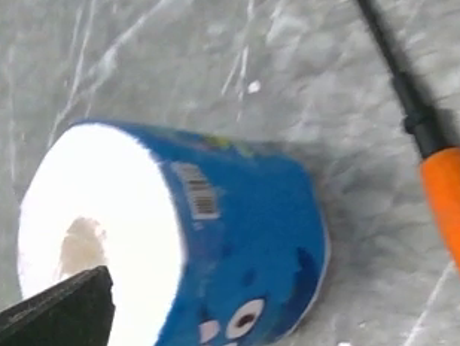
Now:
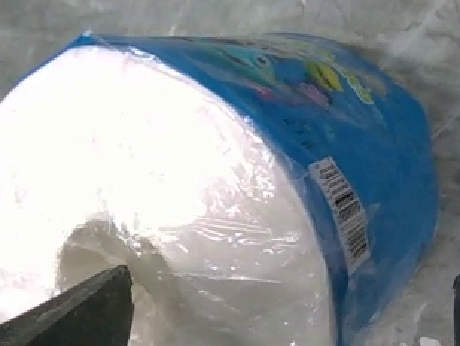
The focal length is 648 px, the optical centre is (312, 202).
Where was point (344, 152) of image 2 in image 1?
[206, 165]
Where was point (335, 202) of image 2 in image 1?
[187, 181]
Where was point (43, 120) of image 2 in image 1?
[55, 170]
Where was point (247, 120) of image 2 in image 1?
[138, 141]
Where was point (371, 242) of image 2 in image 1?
[219, 210]
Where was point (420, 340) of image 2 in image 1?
out of view
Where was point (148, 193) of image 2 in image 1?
[97, 192]
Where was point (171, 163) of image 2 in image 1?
[107, 173]
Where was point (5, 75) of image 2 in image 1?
hidden
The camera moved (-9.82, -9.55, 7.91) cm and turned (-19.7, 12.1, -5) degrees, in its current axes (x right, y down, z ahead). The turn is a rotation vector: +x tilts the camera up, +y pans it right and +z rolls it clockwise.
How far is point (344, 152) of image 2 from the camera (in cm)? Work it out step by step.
In image 1: (206, 165)
Lens distortion: small
Without the rotation = (206, 165) rotated by (19.7, -12.1, 5) degrees = (55, -101)
Disparity in x = 55 - 344 = -289 px
Pixels from centre = 55 - 312 = -257 px
Depth = (focal length * move right - pixels from centre * move ahead) / disparity = (648 * (-9.82) - (-257) * 7.91) / (-289) = (-6363.36 - (-2032.87)) / (-289) = -4330.49 / (-289) = 15.0 cm
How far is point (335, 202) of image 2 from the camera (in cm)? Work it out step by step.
In image 1: (187, 181)
Lens distortion: small
Without the rotation = (187, 181) rotated by (19.7, -12.1, 5) degrees = (32, -84)
Disparity in x = 32 - 335 = -303 px
Pixels from centre = 32 - 312 = -280 px
Depth = (focal length * move right - pixels from centre * move ahead) / disparity = (648 * (-9.82) - (-280) * 7.91) / (-303) = (-6363.36 - (-2214.8)) / (-303) = -4148.56 / (-303) = 13.7 cm
